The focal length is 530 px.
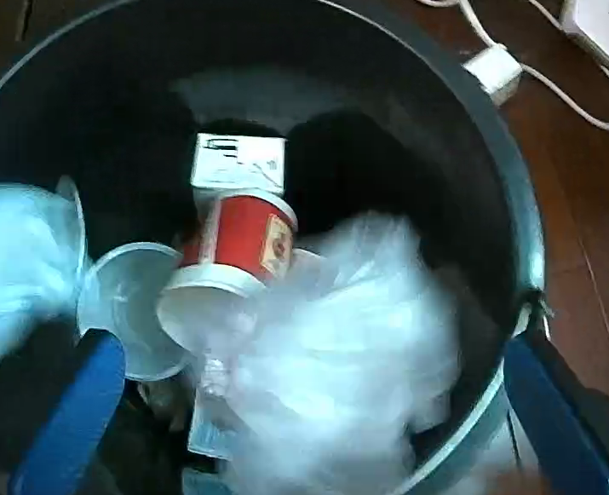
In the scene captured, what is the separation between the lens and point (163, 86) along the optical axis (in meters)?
0.27

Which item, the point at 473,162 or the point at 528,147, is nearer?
the point at 473,162

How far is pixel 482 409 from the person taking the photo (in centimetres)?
15.6

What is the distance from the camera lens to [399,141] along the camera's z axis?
0.25m

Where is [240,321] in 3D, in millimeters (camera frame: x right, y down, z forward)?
(-30, 35, 246)

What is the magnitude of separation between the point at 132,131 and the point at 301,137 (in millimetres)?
101

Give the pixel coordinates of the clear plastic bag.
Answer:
(348, 354)

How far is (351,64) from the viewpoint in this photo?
23.9 centimetres

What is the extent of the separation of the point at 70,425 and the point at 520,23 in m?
0.61

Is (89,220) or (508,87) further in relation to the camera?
(508,87)

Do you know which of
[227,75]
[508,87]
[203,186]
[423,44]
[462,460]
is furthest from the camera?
[508,87]

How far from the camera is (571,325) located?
42.5 cm

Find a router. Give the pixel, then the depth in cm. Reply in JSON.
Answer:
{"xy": [604, 14], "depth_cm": 50.1}

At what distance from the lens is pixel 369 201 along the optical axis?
0.31 meters

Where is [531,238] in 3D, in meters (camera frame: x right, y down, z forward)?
(0.084, -0.002, 0.182)

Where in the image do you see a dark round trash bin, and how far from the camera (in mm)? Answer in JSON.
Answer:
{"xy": [510, 150], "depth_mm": 192}

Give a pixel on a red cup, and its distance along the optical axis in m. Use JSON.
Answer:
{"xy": [248, 234], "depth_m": 0.272}

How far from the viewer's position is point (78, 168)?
0.27m

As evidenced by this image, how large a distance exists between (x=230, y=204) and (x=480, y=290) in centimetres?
14.4

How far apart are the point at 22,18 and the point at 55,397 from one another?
0.44 metres

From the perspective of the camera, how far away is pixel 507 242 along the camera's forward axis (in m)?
0.19
